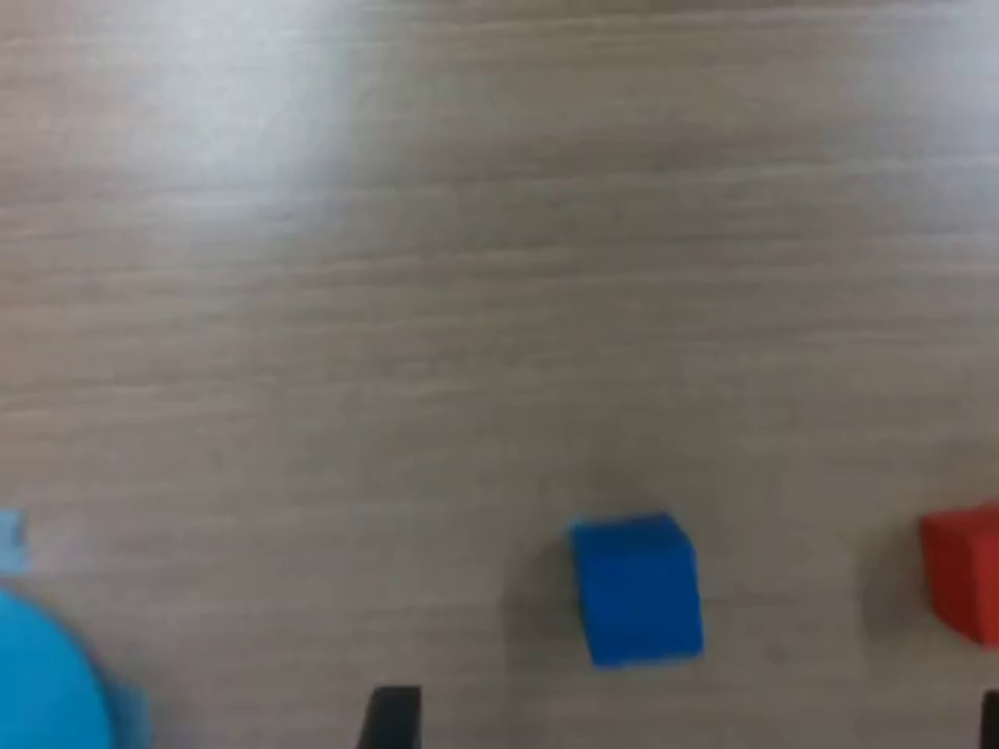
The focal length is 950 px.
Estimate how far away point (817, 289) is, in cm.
23.7
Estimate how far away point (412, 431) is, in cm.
23.7
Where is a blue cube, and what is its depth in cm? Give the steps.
Pixel: (636, 565)
Edge pixels: (580, 597), (695, 582)
Size in pixels = √((695 − 580)² + (597 − 582)²) = 116 px
Actual size ≈ 2.6 cm
Distance from the camera = focal length × actual size ÷ size in pixels = 950 × 2.6 ÷ 116 = 21.3 cm
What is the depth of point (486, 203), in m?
0.23
